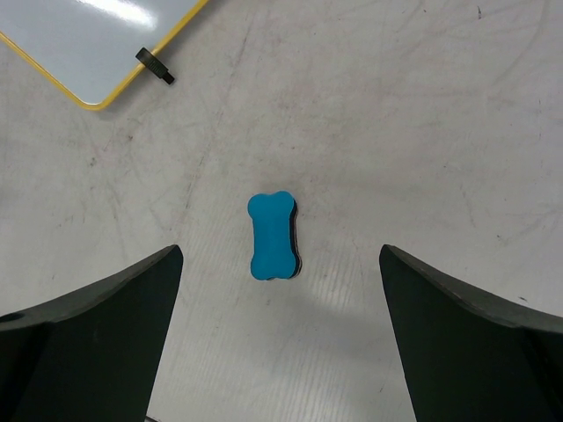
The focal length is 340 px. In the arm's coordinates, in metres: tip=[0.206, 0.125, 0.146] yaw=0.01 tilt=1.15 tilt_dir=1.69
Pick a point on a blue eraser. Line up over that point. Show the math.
Blue eraser: pixel (276, 259)
Spot straight below the gripper: (323, 279)
Offset right in the image ≈ -0.034 m
Offset up in the image ≈ 0.014 m
Image right, in the arm's axes = (cos(yaw), sin(yaw)) = (cos(0.01), sin(0.01)) = (1.000, 0.010)
Image up, in the arm's axes = (-sin(yaw), cos(yaw)) = (-0.010, 1.000)
Move = offset right × image right + offset up × image up = -0.034 × (1.000, 0.010) + 0.014 × (-0.010, 1.000) = (-0.034, 0.014) m
Goal = tip + move = (0.206, 0.125) + (-0.034, 0.014) = (0.172, 0.139) m
Distance to move = √((-0.034)² + 0.014²) = 0.037 m
Lined up before the move (within 0.02 m)? 0.037 ≥ 0.02, so no
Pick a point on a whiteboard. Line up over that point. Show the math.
Whiteboard: pixel (83, 43)
Spot straight below the gripper: (323, 279)
Offset right in the image ≈ -0.223 m
Offset up in the image ≈ 0.230 m
Image right, in the arm's axes = (cos(yaw), sin(yaw)) = (cos(0.01), sin(0.01)) = (1.000, 0.010)
Image up, in the arm's axes = (-sin(yaw), cos(yaw)) = (-0.010, 1.000)
Move = offset right × image right + offset up × image up = -0.223 × (1.000, 0.010) + 0.230 × (-0.010, 1.000) = (-0.225, 0.228) m
Goal = tip + move = (0.206, 0.125) + (-0.225, 0.228) = (-0.019, 0.353) m
Distance to move = √((-0.225)² + 0.228²) = 0.320 m
Lined up before the move (within 0.02 m)? 0.320 ≥ 0.02, so no
